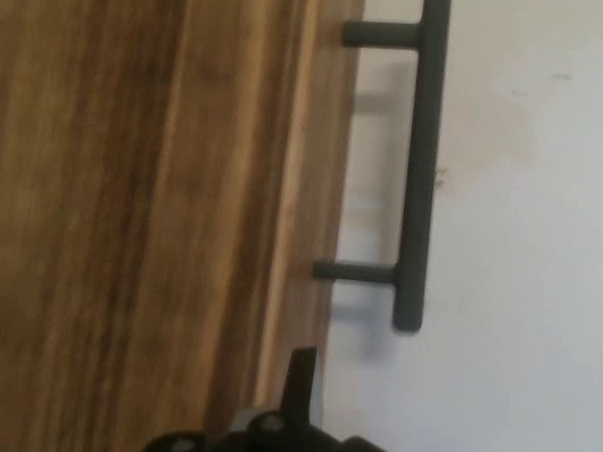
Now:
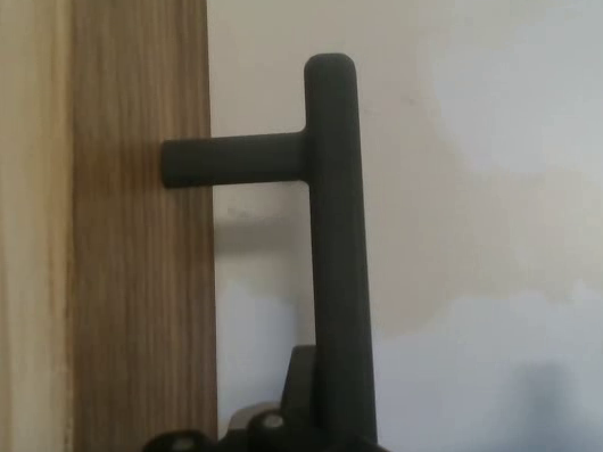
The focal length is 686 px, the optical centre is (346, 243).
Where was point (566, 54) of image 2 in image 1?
out of view
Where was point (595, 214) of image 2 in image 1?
out of view
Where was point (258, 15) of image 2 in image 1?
out of view
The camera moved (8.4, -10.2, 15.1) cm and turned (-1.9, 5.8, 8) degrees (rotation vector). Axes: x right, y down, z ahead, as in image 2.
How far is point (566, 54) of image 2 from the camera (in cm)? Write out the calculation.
In image 1: out of view, so can't triangulate
Depth ≈ 25.4 cm
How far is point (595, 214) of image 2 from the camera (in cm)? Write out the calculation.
In image 1: out of view, so can't triangulate
Depth ≈ 24.5 cm
